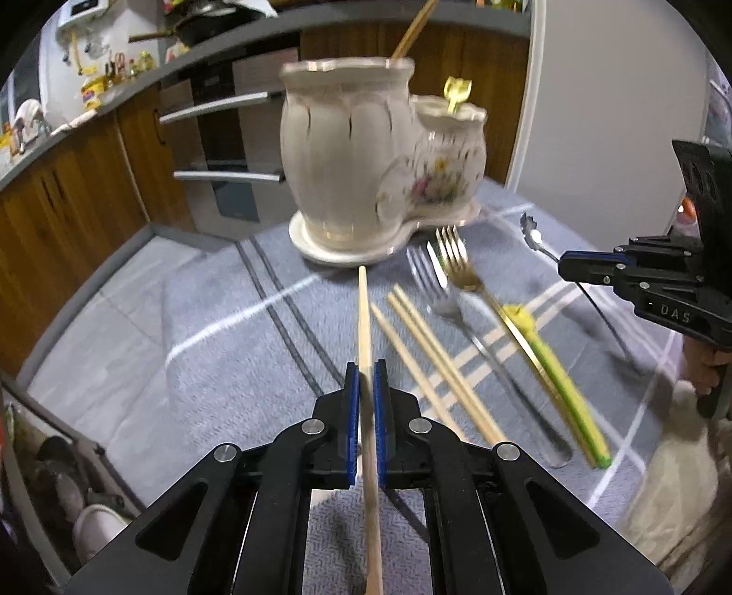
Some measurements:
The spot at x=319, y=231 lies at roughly 20.5 centimetres from the camera.
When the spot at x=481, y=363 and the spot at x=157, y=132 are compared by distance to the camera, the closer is the spot at x=481, y=363.
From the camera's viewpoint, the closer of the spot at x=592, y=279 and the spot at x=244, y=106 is the spot at x=592, y=279.
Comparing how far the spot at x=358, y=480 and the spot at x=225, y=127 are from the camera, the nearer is the spot at x=358, y=480.
